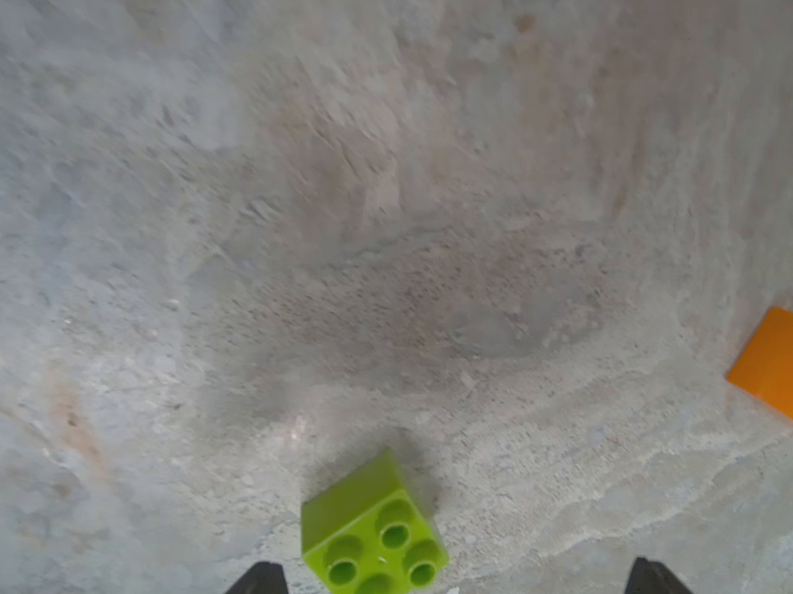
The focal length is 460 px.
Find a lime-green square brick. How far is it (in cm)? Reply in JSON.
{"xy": [372, 546], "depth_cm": 12.8}
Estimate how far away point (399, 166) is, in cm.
11.8
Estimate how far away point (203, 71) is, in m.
0.100
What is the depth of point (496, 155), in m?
0.125
